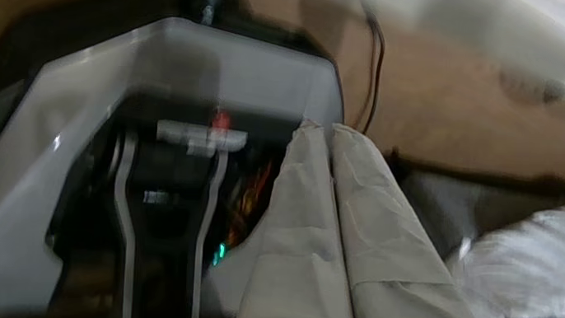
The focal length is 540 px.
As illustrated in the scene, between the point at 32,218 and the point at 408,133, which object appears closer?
the point at 32,218

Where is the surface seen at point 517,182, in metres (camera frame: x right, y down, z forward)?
(0.748, 0.075, 1.714)

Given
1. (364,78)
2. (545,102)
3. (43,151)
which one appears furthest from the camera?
(545,102)

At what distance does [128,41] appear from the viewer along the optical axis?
0.578m

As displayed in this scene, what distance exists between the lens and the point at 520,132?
1.500 m

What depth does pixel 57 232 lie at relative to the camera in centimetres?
73.7

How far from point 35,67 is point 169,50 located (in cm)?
14.5

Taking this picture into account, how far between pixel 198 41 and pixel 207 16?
0.031 meters

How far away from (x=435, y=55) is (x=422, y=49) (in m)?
0.043

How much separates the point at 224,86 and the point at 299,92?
0.360ft

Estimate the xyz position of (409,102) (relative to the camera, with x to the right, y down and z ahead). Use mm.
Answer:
(286, -127, 1221)

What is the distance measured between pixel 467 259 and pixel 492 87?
450 mm

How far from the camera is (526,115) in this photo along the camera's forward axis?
1452 mm

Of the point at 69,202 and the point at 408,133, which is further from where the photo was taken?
the point at 408,133

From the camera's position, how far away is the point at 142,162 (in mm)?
755

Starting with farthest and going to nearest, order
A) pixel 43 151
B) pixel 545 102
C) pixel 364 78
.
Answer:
pixel 545 102
pixel 364 78
pixel 43 151

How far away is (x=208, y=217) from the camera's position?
80.9cm

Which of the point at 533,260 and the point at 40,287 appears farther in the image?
the point at 533,260

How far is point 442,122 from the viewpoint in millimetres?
1325

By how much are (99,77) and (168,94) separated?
3.30 inches

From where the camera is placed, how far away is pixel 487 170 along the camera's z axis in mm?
1582

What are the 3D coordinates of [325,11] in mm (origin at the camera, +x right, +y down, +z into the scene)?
(75, -260, 959)

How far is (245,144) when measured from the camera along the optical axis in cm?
75.7
